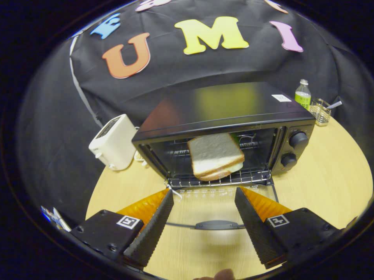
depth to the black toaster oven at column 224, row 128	16.2 centimetres.
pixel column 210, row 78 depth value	53.5 centimetres.
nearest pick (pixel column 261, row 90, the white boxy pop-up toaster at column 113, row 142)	Pixel column 261, row 90.
